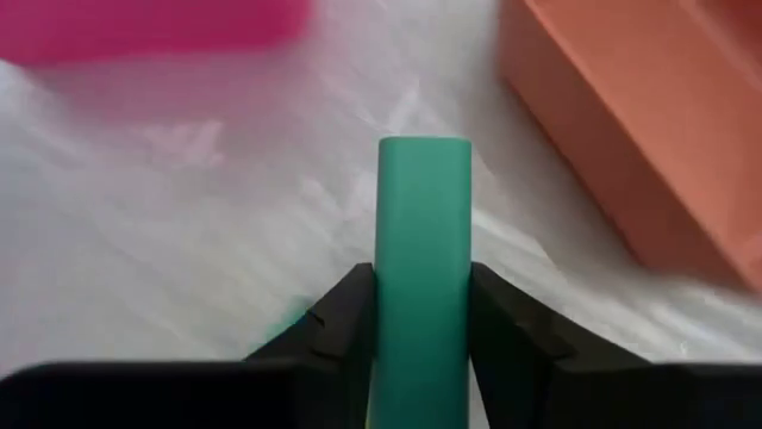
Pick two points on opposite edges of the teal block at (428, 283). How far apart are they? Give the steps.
Actual span ≈ 2.2 cm
Edges: (376, 282), (468, 284)
Span in the image = sqrt((468 - 376)^2 + (284 - 282)^2) = 92 px
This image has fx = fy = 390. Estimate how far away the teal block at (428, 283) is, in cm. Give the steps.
Distance = focal length * actual span / span in the image = 390 * 2.2 / 92 = 9.3 cm
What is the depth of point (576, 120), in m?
0.133
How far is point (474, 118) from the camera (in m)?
0.174
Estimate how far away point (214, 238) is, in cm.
17.8
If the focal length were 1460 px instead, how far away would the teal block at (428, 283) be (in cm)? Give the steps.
Distance = focal length * actual span / span in the image = 1460 * 2.2 / 92 = 34.9 cm
